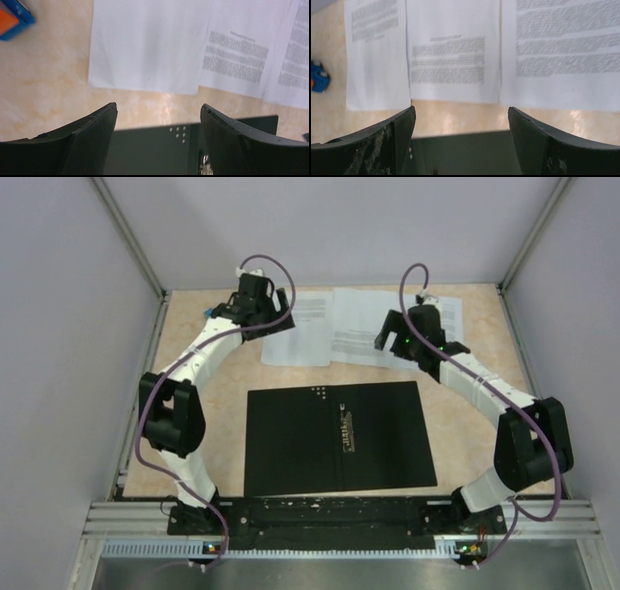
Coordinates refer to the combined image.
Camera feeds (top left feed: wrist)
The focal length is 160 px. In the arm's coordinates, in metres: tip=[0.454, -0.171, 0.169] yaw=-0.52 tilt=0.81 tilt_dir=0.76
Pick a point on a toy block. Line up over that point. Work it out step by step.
Toy block: at (11, 18)
Spot straight below the gripper: (133, 89)
Error right in the picture ≈ -0.155 m
Error up in the picture ≈ 0.097 m
Picture right, in the arm's axes = (cos(yaw), sin(yaw)) = (cos(-0.52), sin(-0.52)) = (0.868, -0.497)
Picture up, in the arm's axes = (-sin(yaw), cos(yaw)) = (0.497, 0.868)
Move = error right * picture right + error up * picture up = -0.155 * (0.868, -0.497) + 0.097 * (0.497, 0.868) = (-0.086, 0.161) m
Goal = tip + move = (0.454, -0.171) + (-0.086, 0.161) = (0.368, -0.010) m
Length of the move = sqrt((-0.086)^2 + 0.161^2) = 0.183 m
Already lined up (within 0.02 m)? 0.183 >= 0.02, so no
